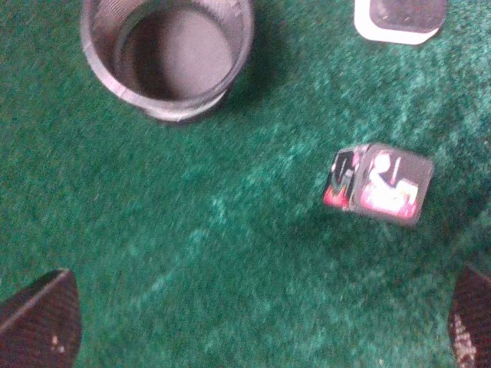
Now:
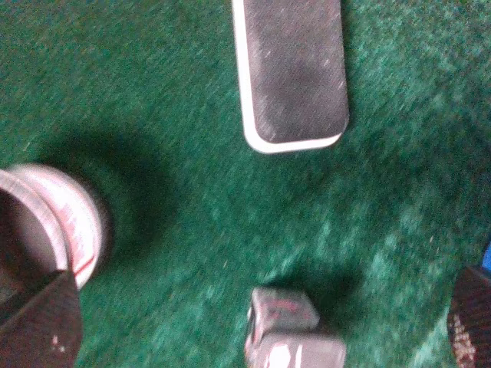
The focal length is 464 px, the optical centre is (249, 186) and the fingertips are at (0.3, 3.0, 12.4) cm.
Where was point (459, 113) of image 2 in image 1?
out of view
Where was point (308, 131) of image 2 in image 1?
[413, 19]
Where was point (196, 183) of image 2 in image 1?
[306, 55]
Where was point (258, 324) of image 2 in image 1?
[359, 149]
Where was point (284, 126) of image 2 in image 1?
[394, 11]
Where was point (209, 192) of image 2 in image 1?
[315, 65]
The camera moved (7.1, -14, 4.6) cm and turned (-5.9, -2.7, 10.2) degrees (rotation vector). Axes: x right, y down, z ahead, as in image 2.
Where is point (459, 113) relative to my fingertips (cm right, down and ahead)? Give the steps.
In image 1: out of view, so can't triangulate
Depth ≈ 30.2 cm
Right of the camera ≈ 13.5 cm
Down from the camera ≈ -4.7 cm
Offset = (right, down, depth) − fingertips = (13.5, -4.7, 30.2) − (0.3, 3.0, 12.4) = (13.2, -7.7, 17.8) cm
Would the fingertips close on that exact spot? no
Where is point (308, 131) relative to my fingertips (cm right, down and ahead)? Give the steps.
In image 1: (413, 19)
Lens distortion: small
With the camera's turn undone = (413, 19) rotated by (5.9, 2.7, -10.2) degrees = (408, -71)
Disparity in y = -71 − 131 = -202 px
Pixels from centre = -71 − 186 = -257 px
Depth = (focal length × move down − pixels from centre × move ahead) ÷ disparity = (464 × (-14) − (-257) × 4.6) ÷ (-202) = (-6496 − (-1182.2)) ÷ (-202) = -5313.8 ÷ (-202) = 26.3 cm
Right of the camera = (x − centre x) × depth ÷ focal length = (308 − 249) × 26.3 ÷ 464 = 3.3 cm
Down from the camera = (y − centre y) × depth ÷ focal length = (131 − 186) × 26.3 ÷ 464 = -3.1 cm
Offset = (right, down, depth) − fingertips = (3.3, -3.1, 26.3) − (0.3, 3.0, 12.4) = (3.0, -6.1, 13.9) cm
Would the fingertips close on that exact spot? no
